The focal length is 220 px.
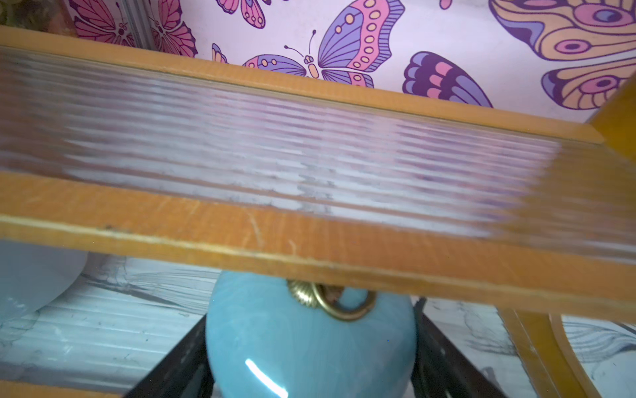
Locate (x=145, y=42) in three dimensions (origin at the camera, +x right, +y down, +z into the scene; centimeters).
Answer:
(-42.3, -36.1, 56.5)

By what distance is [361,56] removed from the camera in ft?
1.21

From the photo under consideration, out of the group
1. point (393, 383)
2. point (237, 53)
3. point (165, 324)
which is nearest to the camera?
point (393, 383)

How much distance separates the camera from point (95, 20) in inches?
19.30

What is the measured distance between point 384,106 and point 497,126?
88mm

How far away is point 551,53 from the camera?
27.2cm

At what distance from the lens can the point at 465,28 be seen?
0.971ft

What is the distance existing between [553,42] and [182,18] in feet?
2.13

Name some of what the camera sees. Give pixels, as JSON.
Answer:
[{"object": "light blue canister", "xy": [293, 351]}]

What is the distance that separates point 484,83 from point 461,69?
3.6cm

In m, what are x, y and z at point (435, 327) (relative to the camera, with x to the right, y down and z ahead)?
(0.039, 0.039, 0.071)

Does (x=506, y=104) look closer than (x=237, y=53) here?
Yes

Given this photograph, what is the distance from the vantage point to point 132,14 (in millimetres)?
526

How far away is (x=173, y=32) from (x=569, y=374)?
0.79 meters

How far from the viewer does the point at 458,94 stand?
0.34 m

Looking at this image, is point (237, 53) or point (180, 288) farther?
point (237, 53)

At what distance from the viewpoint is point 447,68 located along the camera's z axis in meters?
0.33

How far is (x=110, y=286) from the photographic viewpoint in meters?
0.20
